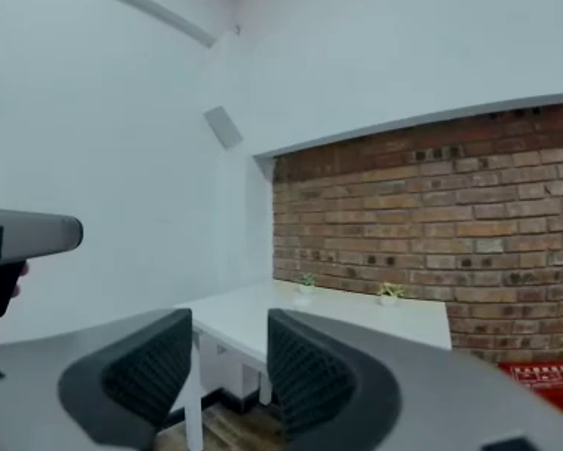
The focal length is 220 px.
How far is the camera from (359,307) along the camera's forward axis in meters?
0.819

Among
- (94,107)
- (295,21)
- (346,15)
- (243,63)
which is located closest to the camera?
(94,107)

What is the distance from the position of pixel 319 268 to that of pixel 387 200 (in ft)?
1.396

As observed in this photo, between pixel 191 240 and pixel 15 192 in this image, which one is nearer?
pixel 15 192

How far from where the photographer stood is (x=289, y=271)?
116.6 cm

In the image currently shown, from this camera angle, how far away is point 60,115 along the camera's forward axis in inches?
19.85

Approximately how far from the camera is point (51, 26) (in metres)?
0.383

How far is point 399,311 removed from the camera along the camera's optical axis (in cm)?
75.2

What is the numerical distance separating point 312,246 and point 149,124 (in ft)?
3.102

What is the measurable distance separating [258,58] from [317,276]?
1.219m

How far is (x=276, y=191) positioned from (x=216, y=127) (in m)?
0.473

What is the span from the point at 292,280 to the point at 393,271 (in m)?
0.475

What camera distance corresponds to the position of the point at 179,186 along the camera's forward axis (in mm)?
947

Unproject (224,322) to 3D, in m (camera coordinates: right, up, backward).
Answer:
(-0.166, -0.303, -0.663)

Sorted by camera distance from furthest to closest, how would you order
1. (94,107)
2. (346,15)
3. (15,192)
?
(346,15) > (94,107) > (15,192)

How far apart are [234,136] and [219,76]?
1.122 feet

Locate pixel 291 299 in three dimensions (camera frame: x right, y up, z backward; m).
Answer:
(0.044, -0.296, -0.903)

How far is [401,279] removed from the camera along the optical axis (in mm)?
885

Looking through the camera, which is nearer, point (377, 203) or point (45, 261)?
point (45, 261)

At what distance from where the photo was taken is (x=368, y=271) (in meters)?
0.958

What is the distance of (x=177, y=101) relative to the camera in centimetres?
92.1

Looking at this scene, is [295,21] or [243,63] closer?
[295,21]

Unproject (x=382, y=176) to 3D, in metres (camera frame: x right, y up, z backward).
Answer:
(0.428, 0.196, -0.934)
